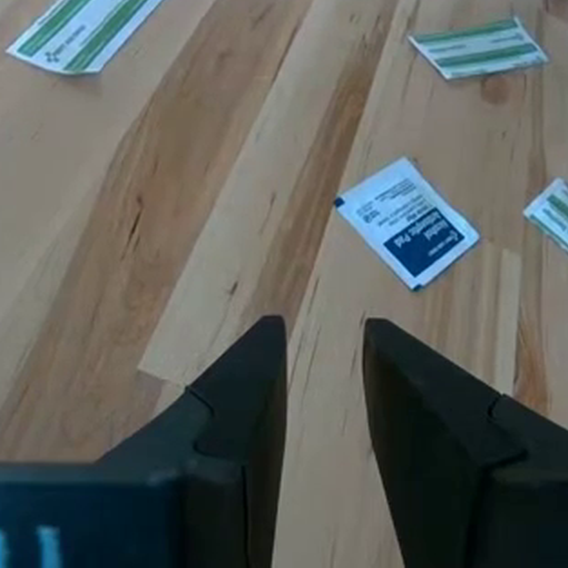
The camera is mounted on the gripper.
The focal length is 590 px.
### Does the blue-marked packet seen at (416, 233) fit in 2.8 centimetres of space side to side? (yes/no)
no

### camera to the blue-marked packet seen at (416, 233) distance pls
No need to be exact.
25 centimetres

